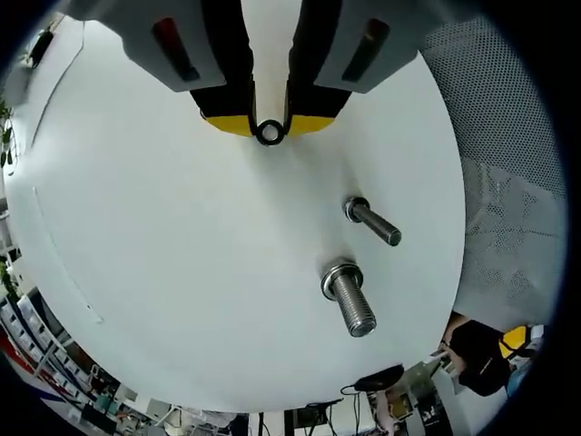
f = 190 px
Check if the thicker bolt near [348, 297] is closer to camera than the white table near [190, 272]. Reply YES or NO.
YES.
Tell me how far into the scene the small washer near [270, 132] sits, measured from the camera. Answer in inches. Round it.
About 5 inches.
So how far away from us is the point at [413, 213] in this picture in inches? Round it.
About 6 inches.
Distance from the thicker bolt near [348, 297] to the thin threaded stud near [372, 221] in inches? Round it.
About 2 inches.
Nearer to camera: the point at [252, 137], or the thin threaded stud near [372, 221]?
The thin threaded stud near [372, 221].
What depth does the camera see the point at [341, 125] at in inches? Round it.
About 5 inches.
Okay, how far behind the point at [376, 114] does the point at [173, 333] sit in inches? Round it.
About 3 inches.
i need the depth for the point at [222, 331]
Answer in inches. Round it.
About 7 inches.
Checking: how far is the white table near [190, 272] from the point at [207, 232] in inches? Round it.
About 2 inches.
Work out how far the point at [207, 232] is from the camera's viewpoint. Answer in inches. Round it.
About 6 inches.
